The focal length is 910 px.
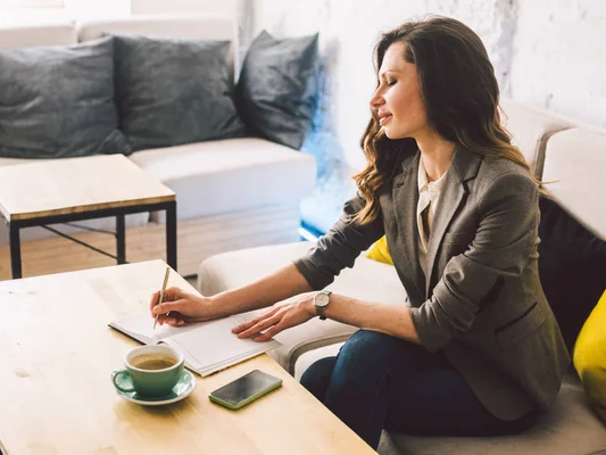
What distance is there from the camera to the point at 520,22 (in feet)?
8.97

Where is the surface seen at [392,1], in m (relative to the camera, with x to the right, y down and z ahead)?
(0.32, -0.81, 3.28)

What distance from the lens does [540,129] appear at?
2.27 metres

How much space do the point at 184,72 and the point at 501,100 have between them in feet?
5.10

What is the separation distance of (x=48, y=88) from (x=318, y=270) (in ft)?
6.30

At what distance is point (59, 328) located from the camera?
1.75 metres

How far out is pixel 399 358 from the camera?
1699 mm

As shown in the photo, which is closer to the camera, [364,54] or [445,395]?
[445,395]

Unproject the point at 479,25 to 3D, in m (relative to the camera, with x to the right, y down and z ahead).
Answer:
(0.56, -0.64, 2.90)

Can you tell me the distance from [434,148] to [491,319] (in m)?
0.35

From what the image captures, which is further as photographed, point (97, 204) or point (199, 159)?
point (199, 159)

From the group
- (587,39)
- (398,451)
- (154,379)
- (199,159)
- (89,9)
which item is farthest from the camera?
(89,9)

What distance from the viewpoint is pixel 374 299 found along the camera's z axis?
2.30 m

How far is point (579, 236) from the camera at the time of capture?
80.1 inches

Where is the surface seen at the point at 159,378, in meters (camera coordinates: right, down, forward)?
(-0.23, 0.24, 1.45)

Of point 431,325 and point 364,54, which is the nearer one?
point 431,325

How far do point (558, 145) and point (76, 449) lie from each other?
1.36 metres

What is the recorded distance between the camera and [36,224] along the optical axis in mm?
2466

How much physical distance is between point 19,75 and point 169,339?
2065mm

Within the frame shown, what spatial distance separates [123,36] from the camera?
144 inches

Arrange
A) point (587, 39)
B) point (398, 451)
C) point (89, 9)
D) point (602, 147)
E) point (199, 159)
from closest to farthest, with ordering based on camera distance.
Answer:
1. point (398, 451)
2. point (602, 147)
3. point (587, 39)
4. point (199, 159)
5. point (89, 9)

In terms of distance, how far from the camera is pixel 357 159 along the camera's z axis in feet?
11.8

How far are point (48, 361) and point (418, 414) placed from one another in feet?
2.22
